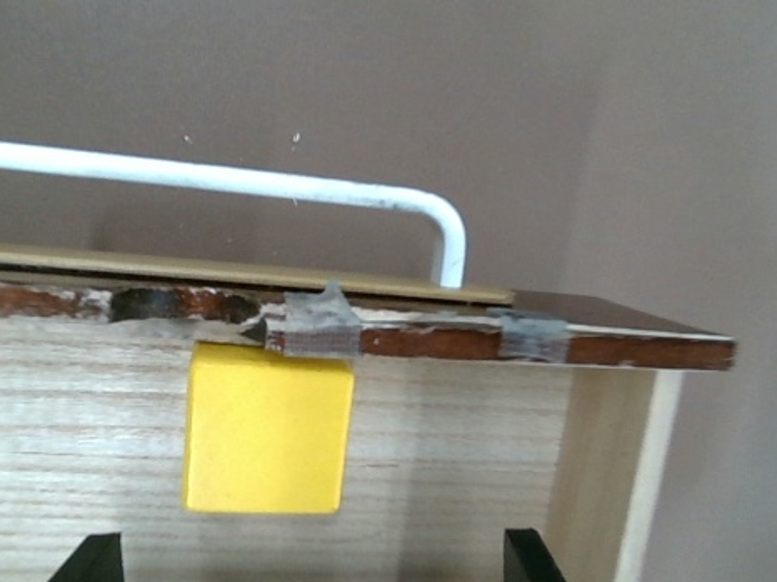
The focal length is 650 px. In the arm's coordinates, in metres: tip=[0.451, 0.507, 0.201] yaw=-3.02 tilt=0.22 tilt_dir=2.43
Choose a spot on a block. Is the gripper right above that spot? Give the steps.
Block: at (272, 427)
Going straight down, the gripper lands at: (305, 482)
Gap right in the image ≈ -0.009 m
Gap up in the image ≈ 0.019 m
Image right, in the arm's axes = (cos(yaw), sin(yaw)) = (cos(-3.02), sin(-3.02)) = (-0.993, -0.121)
Image up, in the arm's axes = (-sin(yaw), cos(yaw)) = (0.121, -0.993)
Move = gap right * image right + gap up * image up = -0.009 * (-0.993, -0.121) + 0.019 * (0.121, -0.993) = (0.011, -0.018) m
New position = tip + move = (0.451, 0.507) + (0.011, -0.018) = (0.462, 0.489) m
Length of the move = sqrt(0.011^2 + (-0.018)^2) = 0.021 m
Lined up (within 0.02 m)? 0.021 >= 0.02, so no
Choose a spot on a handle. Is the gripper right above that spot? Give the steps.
Handle: at (189, 180)
Going straight down, the gripper lands at: (305, 482)
Gap right in the image ≈ -0.029 m
Gap up in the image ≈ 0.087 m
Image right, in the arm's axes = (cos(yaw), sin(yaw)) = (cos(-3.02), sin(-3.02)) = (-0.993, -0.121)
Image up, in the arm's axes = (-sin(yaw), cos(yaw)) = (0.121, -0.993)
Move = gap right * image right + gap up * image up = -0.029 * (-0.993, -0.121) + 0.087 * (0.121, -0.993) = (0.039, -0.083) m
New position = tip + move = (0.451, 0.507) + (0.039, -0.083) = (0.490, 0.424) m
Length of the move = sqrt(0.039^2 + (-0.083)^2) = 0.092 m
Lined up (within 0.02 m)? 0.092 >= 0.02, so no
